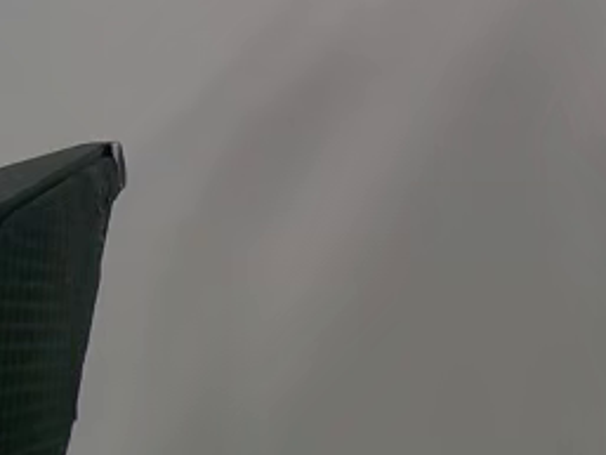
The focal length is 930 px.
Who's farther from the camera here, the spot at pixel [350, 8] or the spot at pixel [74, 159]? The spot at pixel [350, 8].
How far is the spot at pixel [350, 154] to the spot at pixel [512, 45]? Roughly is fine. 6 cm.
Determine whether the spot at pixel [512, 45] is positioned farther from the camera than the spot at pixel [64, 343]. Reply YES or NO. YES.
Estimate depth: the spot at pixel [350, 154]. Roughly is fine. 20 cm.
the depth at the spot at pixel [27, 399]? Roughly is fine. 8 cm.
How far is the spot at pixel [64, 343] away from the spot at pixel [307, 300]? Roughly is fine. 9 cm.
